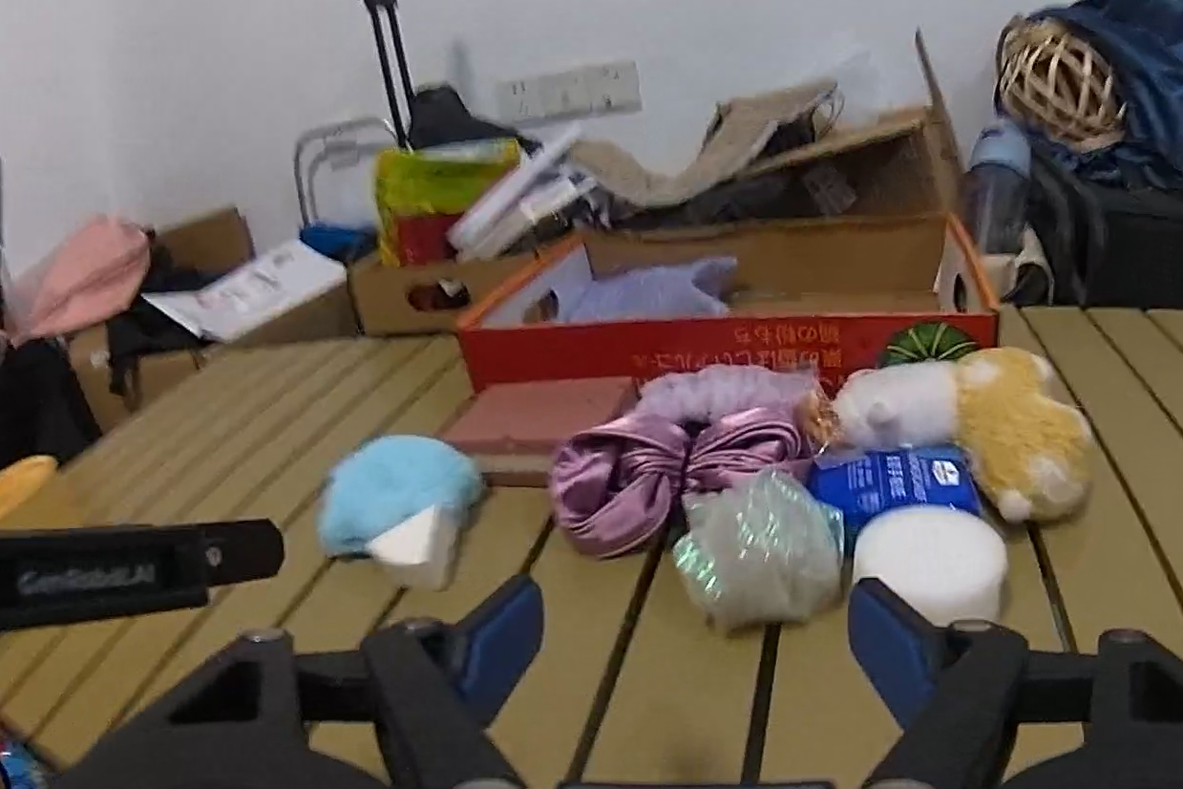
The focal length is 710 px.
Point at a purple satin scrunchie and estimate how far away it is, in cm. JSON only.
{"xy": [617, 481], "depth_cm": 33.5}
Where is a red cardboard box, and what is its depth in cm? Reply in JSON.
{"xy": [839, 322], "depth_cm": 37.8}
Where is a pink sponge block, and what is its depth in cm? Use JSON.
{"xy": [511, 429], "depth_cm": 39.0}
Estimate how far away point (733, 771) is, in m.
0.219
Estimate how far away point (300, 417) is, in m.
0.530
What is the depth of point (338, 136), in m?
1.215
